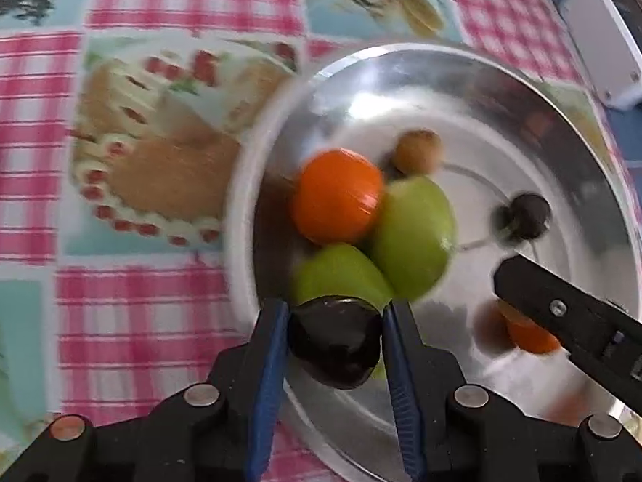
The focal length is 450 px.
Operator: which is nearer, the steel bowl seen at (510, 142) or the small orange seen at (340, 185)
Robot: the small orange
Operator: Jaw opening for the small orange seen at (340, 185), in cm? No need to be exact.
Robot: 3 cm
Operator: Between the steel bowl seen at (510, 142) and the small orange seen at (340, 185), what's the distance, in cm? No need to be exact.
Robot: 14 cm
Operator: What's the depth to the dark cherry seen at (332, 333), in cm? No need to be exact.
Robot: 11 cm
